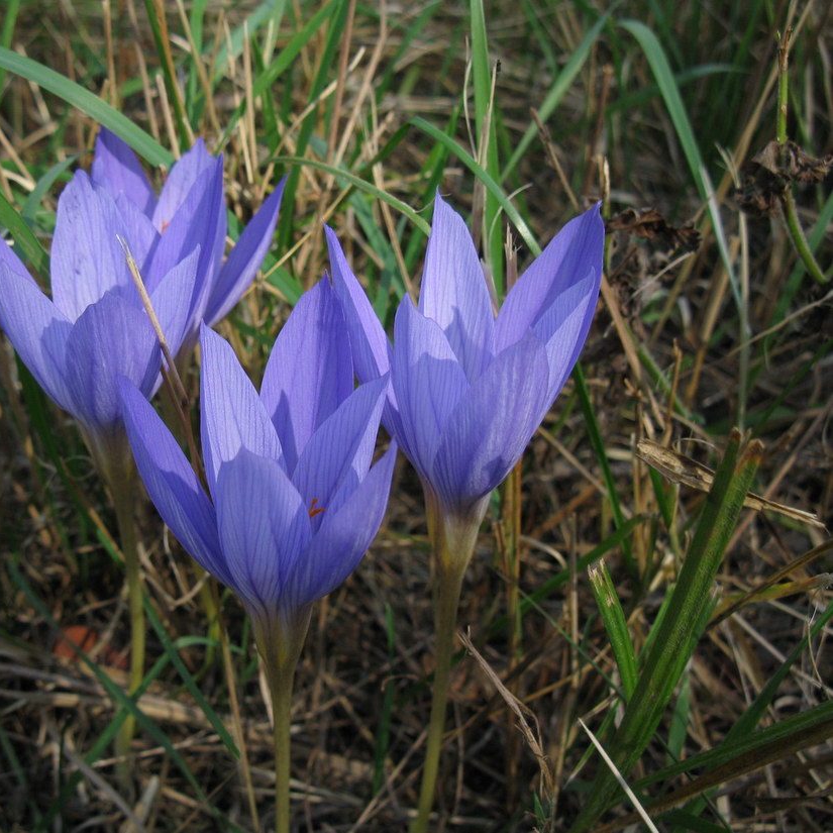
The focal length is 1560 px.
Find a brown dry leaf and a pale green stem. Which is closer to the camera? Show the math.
Brown dry leaf: at (706, 480), depth ≈ 26.0 cm
Pale green stem: at (132, 586), depth ≈ 29.6 cm
Depths: 26.0 < 29.6
Answer: brown dry leaf
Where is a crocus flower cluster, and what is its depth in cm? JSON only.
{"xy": [274, 469], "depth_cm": 21.9}
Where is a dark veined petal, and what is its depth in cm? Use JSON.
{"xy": [19, 304], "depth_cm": 25.3}
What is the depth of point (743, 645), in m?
0.327
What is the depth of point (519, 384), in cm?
23.0
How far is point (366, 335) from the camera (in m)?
0.241
